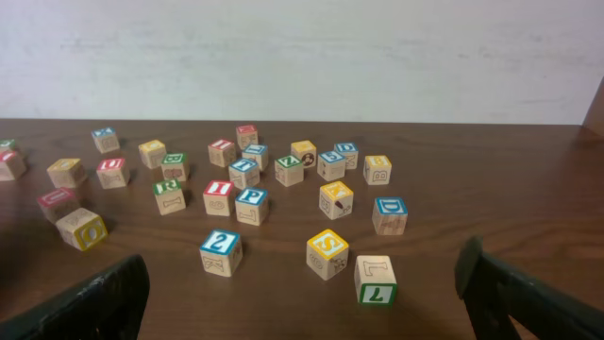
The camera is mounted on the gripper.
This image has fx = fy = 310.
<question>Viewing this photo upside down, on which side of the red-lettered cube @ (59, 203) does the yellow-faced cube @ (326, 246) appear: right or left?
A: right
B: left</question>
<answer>B</answer>
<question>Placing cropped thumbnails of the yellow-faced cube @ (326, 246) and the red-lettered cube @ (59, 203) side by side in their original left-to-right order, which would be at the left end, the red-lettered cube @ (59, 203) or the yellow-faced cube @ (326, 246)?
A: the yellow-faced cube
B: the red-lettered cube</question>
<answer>B</answer>
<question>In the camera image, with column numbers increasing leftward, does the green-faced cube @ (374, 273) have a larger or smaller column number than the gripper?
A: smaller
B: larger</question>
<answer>A</answer>
